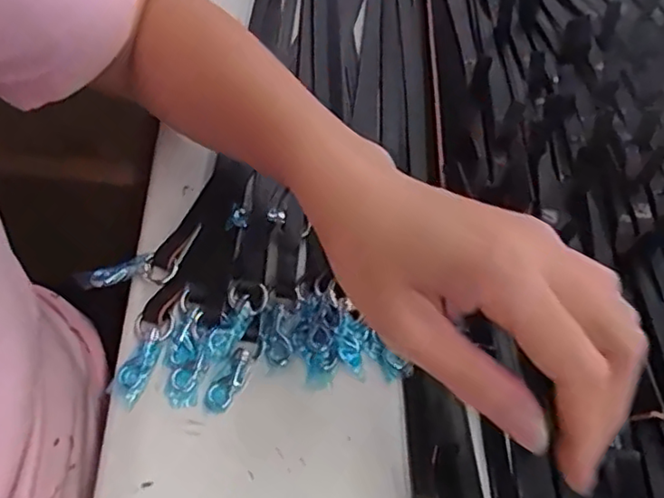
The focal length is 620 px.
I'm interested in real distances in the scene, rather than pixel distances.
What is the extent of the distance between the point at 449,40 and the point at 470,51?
0.029 metres

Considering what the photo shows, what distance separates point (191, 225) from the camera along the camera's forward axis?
40.2cm

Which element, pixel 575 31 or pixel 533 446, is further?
pixel 575 31

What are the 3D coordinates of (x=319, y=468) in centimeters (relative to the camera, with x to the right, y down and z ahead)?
(-0.7, 11.8, 33.6)

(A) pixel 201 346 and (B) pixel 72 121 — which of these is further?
(B) pixel 72 121

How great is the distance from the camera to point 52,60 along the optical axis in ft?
1.075

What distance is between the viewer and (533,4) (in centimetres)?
55.4

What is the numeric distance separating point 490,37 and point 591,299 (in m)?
0.359

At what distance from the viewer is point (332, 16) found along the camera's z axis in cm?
55.6

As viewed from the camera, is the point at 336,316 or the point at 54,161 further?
the point at 54,161

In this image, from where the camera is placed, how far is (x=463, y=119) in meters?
0.488

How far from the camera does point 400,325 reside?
9.37 inches

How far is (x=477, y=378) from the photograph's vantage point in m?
0.230

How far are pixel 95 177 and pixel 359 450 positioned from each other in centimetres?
62.5

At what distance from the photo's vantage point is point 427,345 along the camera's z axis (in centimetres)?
23.5

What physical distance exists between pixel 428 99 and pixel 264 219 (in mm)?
188

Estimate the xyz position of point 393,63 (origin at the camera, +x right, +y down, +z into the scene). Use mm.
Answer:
(51, -154, 524)

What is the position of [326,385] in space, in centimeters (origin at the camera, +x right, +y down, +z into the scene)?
(-0.3, 7.9, 36.4)

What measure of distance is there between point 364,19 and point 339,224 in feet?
1.141

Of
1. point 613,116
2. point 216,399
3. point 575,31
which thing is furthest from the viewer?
point 575,31

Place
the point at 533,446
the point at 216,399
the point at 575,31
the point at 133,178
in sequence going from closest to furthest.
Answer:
the point at 533,446
the point at 216,399
the point at 575,31
the point at 133,178

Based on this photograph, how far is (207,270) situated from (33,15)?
0.554ft

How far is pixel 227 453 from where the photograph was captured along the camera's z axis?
1.090 ft
